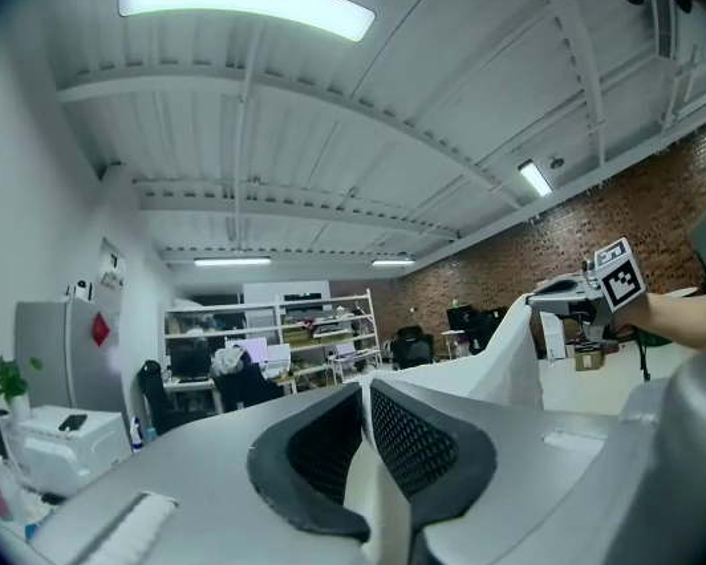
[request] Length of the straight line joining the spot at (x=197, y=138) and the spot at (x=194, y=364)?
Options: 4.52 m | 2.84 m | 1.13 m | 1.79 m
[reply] 2.84 m
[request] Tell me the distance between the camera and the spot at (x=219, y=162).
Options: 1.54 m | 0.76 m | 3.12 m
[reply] 1.54 m
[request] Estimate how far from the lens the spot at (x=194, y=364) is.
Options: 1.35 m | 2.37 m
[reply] 2.37 m
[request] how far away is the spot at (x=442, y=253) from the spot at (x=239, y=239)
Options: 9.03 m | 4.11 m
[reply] 4.11 m
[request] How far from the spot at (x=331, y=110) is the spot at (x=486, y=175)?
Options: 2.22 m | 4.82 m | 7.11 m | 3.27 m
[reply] 2.22 m
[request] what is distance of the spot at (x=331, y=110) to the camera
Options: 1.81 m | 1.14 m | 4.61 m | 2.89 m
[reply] 1.14 m
